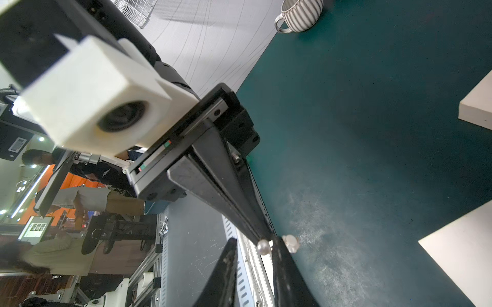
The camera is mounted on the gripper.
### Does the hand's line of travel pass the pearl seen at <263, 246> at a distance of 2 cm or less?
yep

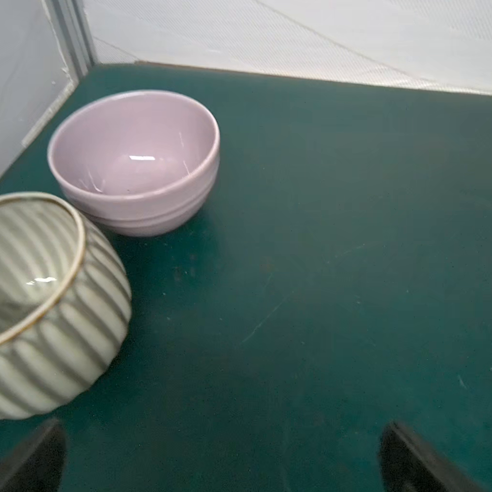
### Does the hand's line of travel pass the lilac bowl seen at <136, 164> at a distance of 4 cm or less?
nope

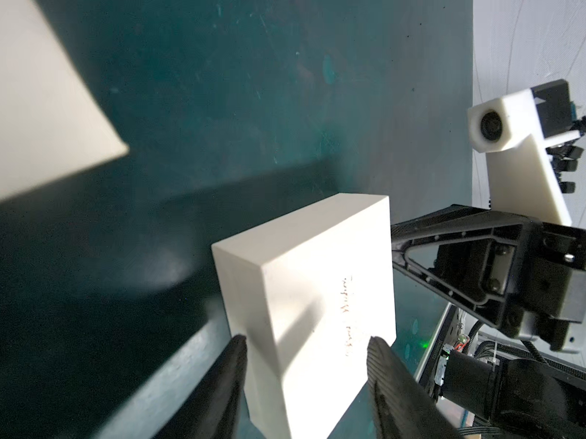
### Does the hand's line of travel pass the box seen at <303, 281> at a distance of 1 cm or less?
nope

